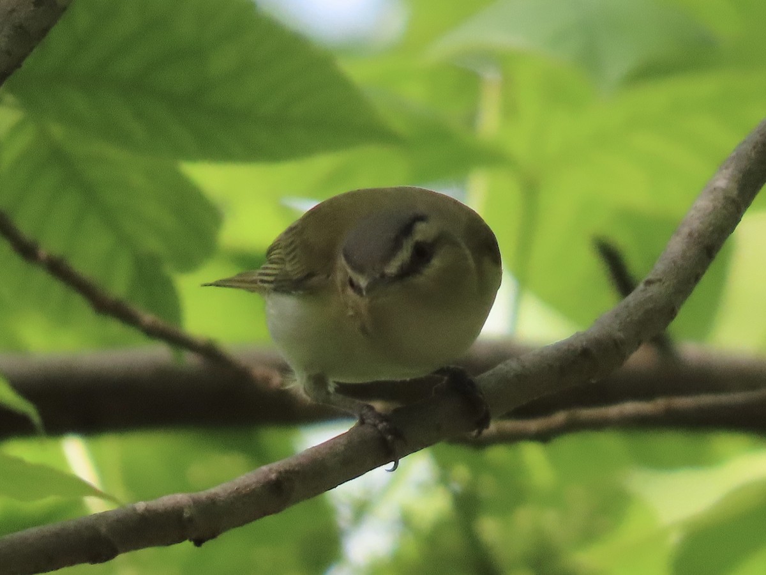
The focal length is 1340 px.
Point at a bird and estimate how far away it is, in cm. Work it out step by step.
Pixel: (376, 290)
Edges: (271, 336), (496, 239)
Size in the image = √((496 − 271)² + (336 − 239)²) = 245 px
Actual size ≈ 6.0 cm
Depth = focal length × actual size / size in the image = 1340 × 6.0 / 245 = 32.8 cm
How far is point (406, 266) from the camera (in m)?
0.31
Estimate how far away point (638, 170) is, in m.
0.38
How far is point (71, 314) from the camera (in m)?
0.34
